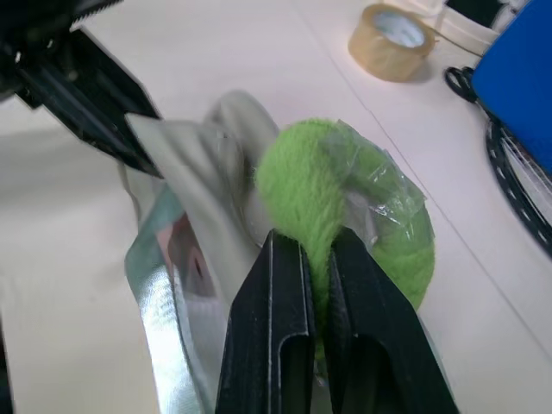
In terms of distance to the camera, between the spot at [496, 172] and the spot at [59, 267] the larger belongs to the spot at [496, 172].
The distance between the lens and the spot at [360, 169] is 10 centimeters.
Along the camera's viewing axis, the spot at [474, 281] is 31 centimeters out.
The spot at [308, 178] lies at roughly 8 centimeters from the camera.
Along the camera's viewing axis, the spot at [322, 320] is 7 centimeters out.
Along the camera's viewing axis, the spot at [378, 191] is 11 centimeters out.
